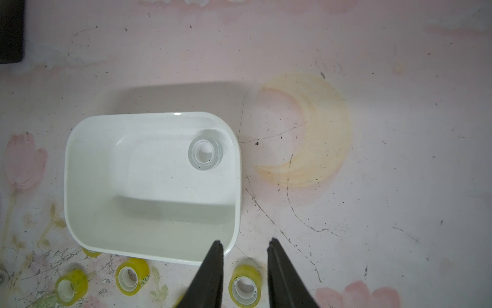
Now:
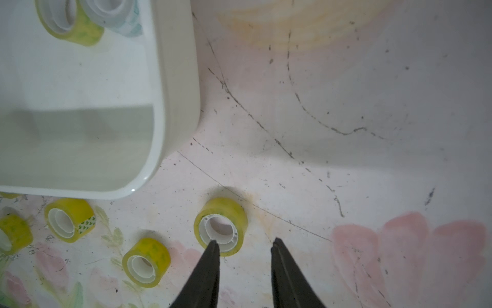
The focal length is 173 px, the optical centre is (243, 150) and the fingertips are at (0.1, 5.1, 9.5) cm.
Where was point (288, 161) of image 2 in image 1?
[288, 244]
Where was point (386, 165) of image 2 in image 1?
[341, 250]
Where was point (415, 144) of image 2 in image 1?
[353, 240]
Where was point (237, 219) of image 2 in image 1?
[257, 281]
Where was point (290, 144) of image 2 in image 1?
[289, 234]
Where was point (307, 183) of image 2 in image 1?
[299, 258]
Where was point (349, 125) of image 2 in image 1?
[319, 226]
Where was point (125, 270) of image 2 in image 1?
out of view
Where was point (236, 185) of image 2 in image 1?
[256, 257]
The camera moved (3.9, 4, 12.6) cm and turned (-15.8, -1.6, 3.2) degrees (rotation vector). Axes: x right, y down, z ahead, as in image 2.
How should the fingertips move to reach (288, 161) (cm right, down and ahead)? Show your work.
In image 1: (288, 244)
Lens distortion: small, but non-square pixels can throw off triangulation
Depth ≈ 13.8 cm
Right of the camera = (x - centre x) * depth / focal length = (288 - 243) * 13.8 / 173 = 3.6 cm
Down from the camera = (y - centre y) * depth / focal length = (161 - 150) * 13.8 / 173 = 0.9 cm
From the fingertips = (right, down, depth) - fingertips = (3.6, 0.9, 13.8) - (0.1, 5.1, 9.5) = (3.5, -4.2, 4.3) cm
Between the fingers? no
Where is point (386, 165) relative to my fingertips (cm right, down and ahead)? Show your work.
In image 1: (341, 250)
Lens distortion: small
Without the rotation = (341, 250) rotated by (15.8, 1.6, -3.2) degrees = (341, 190)
Parallax in x = 341 - 386 = -45 px
Pixels from centre = 341 - 243 = 98 px
Depth = (focal length * move right - pixels from centre * move ahead) / parallax = (173 * 3.9 - 98 * 12.6) / (-45) = (674.7 - 1234.8) / (-45) = -560.1 / (-45) = 12.4 cm
Right of the camera = (x - centre x) * depth / focal length = (386 - 243) * 12.4 / 173 = 10.2 cm
Down from the camera = (y - centre y) * depth / focal length = (165 - 150) * 12.4 / 173 = 1.1 cm
From the fingertips = (right, down, depth) - fingertips = (10.2, 1.1, 12.4) - (0.1, 5.1, 9.5) = (10.1, -4.0, 2.9) cm
Between the fingers? no
